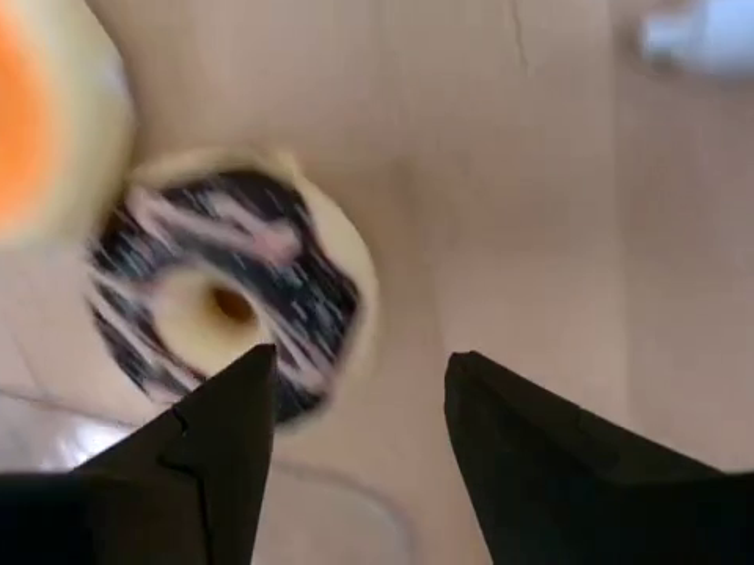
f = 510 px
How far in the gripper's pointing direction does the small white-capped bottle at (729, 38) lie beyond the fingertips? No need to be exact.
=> About 1 cm.
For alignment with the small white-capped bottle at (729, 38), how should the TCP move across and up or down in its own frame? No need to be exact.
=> Move 7 cm to the right and 6 cm up.
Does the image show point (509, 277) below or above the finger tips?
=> In the image, point (509, 277) is above the finger tips.
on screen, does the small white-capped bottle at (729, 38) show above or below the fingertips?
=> In the image, the small white-capped bottle at (729, 38) is above the fingertips.
